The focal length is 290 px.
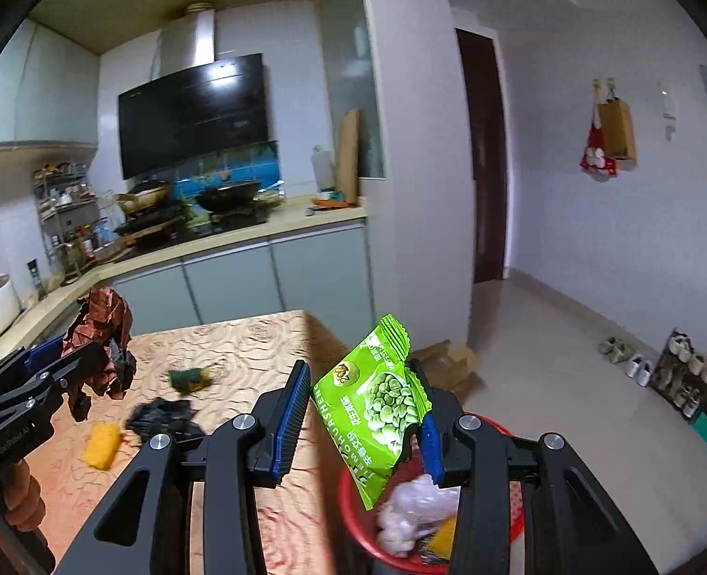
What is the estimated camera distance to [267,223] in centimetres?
109.7

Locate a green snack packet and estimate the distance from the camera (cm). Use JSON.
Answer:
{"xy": [373, 412], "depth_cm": 9.2}

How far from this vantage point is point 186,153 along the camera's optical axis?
1192mm

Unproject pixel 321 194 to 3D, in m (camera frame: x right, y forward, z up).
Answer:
(-0.175, 1.509, 0.506)

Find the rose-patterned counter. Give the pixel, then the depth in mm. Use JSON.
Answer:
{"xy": [265, 529], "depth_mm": 193}

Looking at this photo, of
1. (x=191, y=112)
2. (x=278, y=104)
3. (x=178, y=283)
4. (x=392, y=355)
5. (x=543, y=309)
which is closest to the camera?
(x=392, y=355)

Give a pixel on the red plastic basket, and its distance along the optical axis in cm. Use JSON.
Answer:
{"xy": [359, 520], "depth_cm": 21.0}

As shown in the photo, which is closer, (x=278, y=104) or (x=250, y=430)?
(x=250, y=430)

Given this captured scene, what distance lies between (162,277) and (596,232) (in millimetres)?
2303

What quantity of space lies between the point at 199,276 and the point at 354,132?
0.819m

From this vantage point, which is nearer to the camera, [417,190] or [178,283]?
[417,190]

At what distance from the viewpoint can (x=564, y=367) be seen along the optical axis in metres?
1.161

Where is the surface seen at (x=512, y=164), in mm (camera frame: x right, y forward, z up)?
(1228, 1860, 971)

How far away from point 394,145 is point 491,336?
122.2 centimetres

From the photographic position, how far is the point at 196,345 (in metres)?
0.512

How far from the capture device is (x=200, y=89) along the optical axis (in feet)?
3.495

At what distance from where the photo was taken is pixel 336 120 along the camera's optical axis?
1.319 m

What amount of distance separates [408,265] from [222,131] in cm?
114.6

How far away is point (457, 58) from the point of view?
0.709 meters

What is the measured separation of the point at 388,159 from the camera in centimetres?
80.2
